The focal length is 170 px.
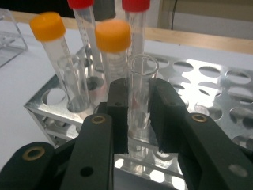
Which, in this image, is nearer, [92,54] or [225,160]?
[225,160]

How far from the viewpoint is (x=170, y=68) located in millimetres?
158

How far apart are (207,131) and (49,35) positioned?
0.107 metres

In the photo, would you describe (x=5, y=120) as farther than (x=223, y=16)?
No

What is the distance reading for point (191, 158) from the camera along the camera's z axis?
0.073 metres

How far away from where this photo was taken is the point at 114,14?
1.971 m

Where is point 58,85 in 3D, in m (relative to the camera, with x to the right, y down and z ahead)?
(-0.059, -0.009, 0.148)

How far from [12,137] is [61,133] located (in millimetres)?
92

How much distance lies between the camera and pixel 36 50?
332mm

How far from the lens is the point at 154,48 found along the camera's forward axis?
323mm

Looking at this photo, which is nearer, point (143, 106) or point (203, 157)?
point (203, 157)

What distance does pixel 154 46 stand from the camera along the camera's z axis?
32.9 cm

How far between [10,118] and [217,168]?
0.792 ft

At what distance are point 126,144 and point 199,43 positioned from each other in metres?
0.354

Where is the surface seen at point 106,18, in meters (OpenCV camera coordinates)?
(-0.213, -0.810, 1.818)

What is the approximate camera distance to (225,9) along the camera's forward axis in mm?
1232

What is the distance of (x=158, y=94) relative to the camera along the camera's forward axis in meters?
0.087
